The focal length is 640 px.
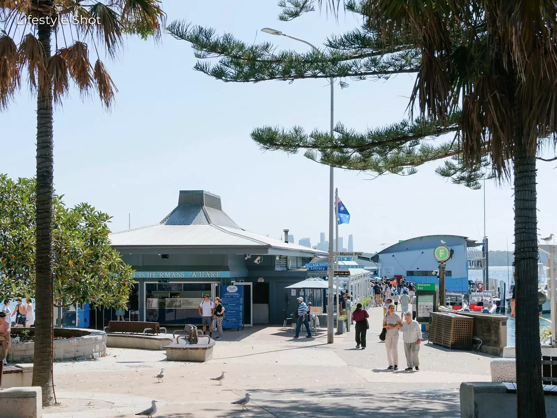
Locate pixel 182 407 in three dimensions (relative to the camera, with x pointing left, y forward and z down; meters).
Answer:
(1.47, 9.84, 3.05)

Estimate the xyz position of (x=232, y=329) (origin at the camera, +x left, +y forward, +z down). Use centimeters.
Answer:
(197, 2702, 510)

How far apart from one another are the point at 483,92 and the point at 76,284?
43.2 ft

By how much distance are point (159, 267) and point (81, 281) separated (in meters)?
10.3

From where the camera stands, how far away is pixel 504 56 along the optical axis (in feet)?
21.1

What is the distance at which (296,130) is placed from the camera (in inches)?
511

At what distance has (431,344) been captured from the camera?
866 inches

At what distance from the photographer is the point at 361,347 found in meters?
20.8

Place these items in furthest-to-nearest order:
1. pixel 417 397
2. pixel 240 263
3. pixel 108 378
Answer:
pixel 240 263
pixel 108 378
pixel 417 397

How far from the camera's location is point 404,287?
158 feet

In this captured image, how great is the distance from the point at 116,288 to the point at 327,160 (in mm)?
7932

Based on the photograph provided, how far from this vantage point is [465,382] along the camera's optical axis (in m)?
8.08

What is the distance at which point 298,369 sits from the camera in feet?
51.9

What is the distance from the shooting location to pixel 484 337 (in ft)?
65.9

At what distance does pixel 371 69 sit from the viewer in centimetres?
1245

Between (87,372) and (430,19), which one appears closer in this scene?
(430,19)

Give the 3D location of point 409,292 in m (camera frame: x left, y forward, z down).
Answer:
(-9.20, 44.75, 5.83)

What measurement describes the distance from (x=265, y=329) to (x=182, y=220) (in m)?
7.40

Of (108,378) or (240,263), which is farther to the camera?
(240,263)

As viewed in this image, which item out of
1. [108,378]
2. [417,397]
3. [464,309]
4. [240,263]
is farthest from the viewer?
[464,309]

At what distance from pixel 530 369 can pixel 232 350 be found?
1440 cm

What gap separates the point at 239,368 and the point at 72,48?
29.5 feet

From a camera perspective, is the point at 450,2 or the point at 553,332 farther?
the point at 553,332
